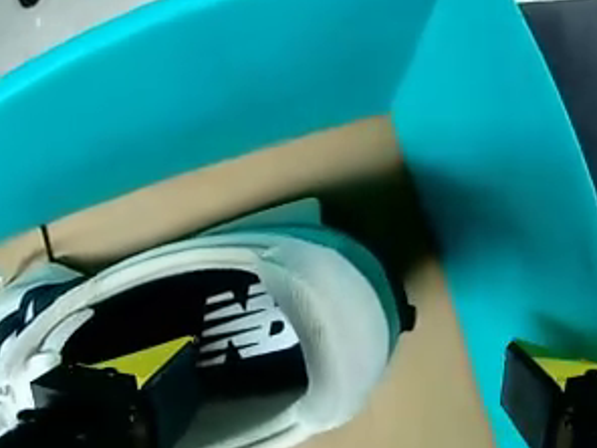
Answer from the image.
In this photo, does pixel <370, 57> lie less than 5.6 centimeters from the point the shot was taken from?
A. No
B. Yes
A.
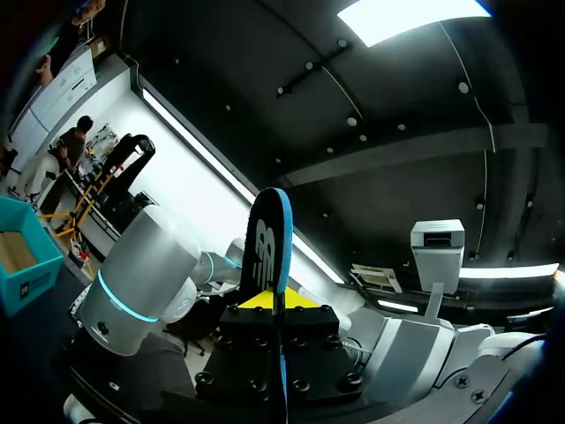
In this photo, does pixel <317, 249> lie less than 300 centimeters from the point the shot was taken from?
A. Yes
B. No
B.
